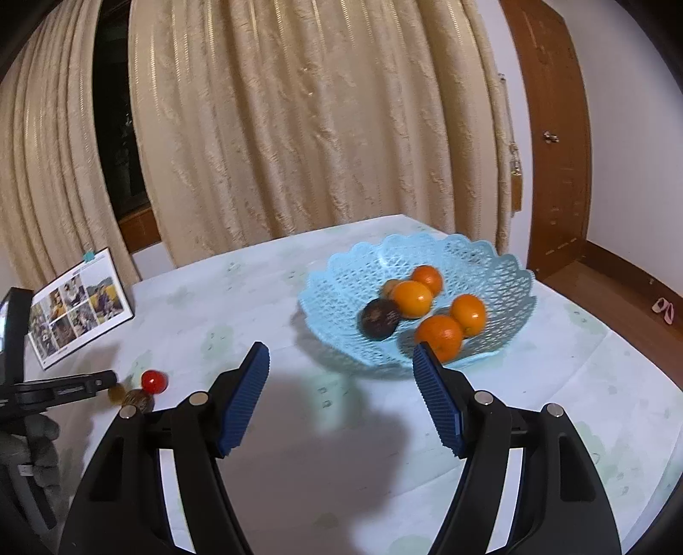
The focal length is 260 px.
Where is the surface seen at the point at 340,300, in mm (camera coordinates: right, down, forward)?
(1, 21, 279)

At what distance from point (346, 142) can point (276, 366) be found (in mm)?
703

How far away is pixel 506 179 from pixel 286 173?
765mm

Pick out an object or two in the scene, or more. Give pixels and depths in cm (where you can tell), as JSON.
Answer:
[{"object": "wooden door", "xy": [551, 128]}, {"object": "light-blue lattice basket", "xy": [342, 273], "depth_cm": 29.7}]

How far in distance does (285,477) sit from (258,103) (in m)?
0.690

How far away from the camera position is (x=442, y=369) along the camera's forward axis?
8.9 centimetres

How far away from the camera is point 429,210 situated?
2.765 feet

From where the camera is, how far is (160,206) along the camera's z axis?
57.0 centimetres

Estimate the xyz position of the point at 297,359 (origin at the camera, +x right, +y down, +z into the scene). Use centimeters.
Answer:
(-3.9, 7.6, 24.4)

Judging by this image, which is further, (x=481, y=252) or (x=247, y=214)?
(x=247, y=214)

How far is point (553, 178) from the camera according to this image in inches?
42.97

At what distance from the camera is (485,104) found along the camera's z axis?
2.137ft

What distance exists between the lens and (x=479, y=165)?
74.3cm

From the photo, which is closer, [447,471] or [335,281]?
[447,471]

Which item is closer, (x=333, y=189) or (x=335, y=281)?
(x=335, y=281)

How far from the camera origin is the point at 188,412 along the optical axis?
0.063 m

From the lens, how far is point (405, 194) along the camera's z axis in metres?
0.772

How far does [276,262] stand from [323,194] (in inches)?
13.63
